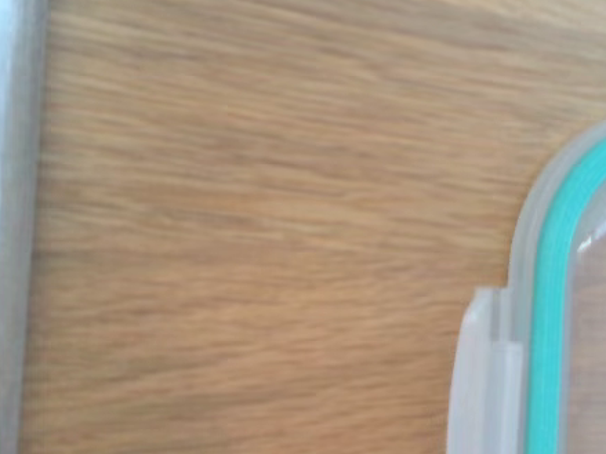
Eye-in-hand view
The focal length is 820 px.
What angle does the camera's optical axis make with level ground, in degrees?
69 deg.
